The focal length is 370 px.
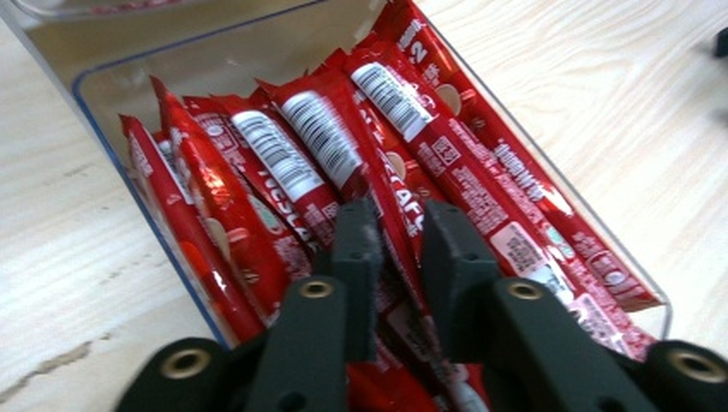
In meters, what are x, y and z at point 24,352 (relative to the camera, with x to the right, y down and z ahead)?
(-0.128, 0.055, 0.140)

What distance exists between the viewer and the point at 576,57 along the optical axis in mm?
285

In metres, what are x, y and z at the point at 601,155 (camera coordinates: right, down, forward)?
(0.153, -0.033, 0.238)

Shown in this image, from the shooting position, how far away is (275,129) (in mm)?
121

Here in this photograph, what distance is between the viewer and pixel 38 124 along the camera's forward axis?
0.185 meters

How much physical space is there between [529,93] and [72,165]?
27.2 centimetres

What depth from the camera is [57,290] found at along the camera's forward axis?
151 mm

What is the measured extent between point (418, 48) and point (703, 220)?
0.704 feet

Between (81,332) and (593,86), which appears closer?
(81,332)

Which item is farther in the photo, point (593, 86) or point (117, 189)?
point (593, 86)

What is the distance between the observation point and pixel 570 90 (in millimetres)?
265

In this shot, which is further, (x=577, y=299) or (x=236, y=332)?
(x=577, y=299)

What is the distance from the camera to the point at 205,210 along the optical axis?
10.3cm

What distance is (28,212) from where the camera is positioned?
164mm

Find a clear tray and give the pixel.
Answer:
(110, 78)

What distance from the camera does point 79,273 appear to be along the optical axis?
15.5 centimetres

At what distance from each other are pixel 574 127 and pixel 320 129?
0.198m

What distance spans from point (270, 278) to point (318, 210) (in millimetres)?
25
